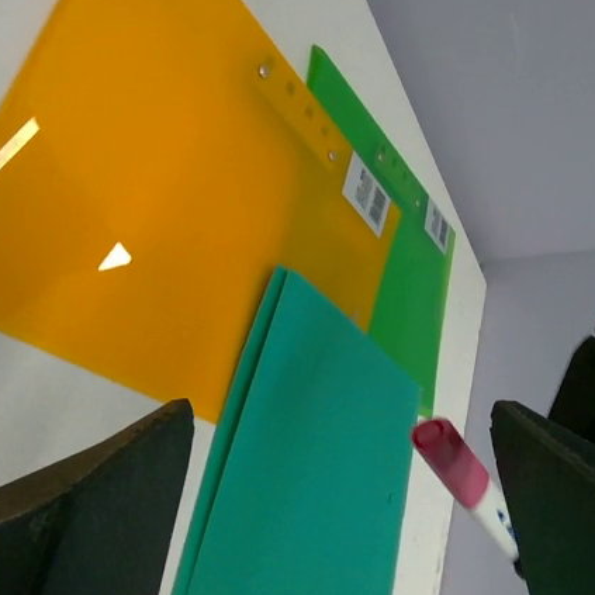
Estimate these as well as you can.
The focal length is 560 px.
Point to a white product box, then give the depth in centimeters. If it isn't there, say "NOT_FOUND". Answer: NOT_FOUND
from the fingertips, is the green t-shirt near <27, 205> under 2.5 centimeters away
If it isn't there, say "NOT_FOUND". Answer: NOT_FOUND
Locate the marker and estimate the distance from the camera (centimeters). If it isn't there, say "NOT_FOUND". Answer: <456, 466>, 15.9 centimeters
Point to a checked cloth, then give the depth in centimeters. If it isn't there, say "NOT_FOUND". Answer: NOT_FOUND
